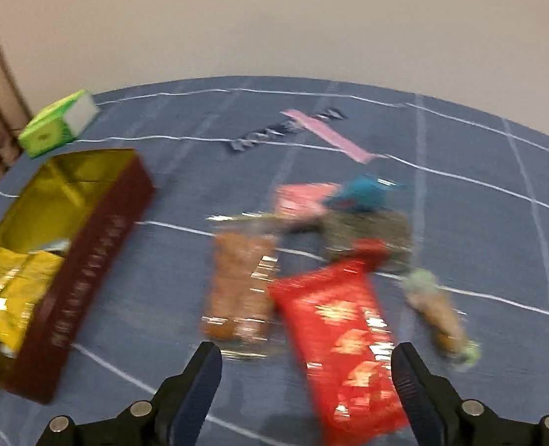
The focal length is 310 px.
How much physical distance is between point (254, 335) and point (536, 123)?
1.487 ft

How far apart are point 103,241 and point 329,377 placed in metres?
0.204

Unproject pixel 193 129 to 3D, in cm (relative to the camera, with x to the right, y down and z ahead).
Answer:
(-10.1, -11.7, 35.8)

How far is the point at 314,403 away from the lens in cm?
15.0

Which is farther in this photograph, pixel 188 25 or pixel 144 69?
pixel 144 69

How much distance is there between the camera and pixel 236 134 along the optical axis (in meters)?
0.335

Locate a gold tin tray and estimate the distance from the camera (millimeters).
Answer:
(109,229), 235 millimeters

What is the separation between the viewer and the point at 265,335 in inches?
6.92

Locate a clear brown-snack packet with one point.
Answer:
[240,288]

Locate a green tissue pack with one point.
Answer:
(57, 127)

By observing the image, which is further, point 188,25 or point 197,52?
point 197,52

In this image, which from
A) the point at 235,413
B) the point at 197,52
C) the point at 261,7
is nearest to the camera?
the point at 235,413

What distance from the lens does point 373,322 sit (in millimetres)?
159

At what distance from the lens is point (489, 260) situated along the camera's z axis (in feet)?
0.629

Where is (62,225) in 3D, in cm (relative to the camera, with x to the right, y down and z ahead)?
(-24.5, -0.7, 29.0)

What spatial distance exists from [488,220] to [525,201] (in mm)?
65

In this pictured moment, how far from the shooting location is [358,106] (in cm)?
34.6

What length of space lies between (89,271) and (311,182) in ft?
0.666

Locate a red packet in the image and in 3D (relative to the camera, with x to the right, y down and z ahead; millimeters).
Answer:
(347,343), at (40, 66, 154)

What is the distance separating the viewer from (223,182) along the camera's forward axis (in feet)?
0.930

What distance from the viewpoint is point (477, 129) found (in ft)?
0.991
